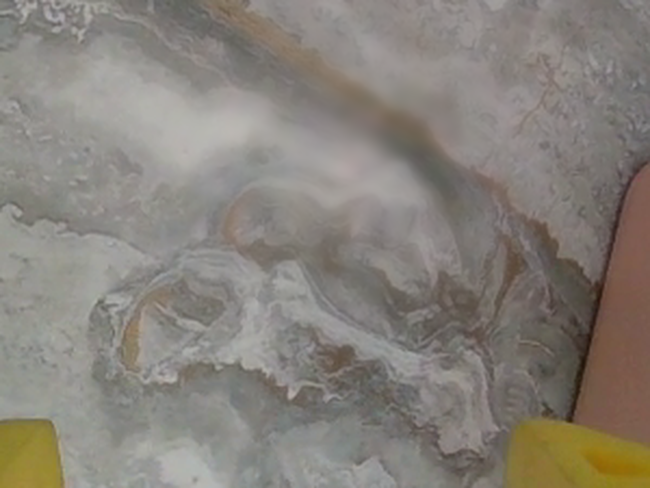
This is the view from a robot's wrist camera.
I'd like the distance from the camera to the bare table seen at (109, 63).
Approx. 5.2 inches.
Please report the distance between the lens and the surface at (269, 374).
Approx. 6.4 inches.
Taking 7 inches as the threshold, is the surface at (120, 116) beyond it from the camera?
No.
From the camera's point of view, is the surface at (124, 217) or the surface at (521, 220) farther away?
The surface at (521, 220).
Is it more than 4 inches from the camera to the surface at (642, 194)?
Yes.
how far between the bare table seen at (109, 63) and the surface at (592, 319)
Approx. 5.6 inches.
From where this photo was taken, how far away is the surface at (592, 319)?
Approx. 8.6 inches.
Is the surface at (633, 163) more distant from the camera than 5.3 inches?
Yes.
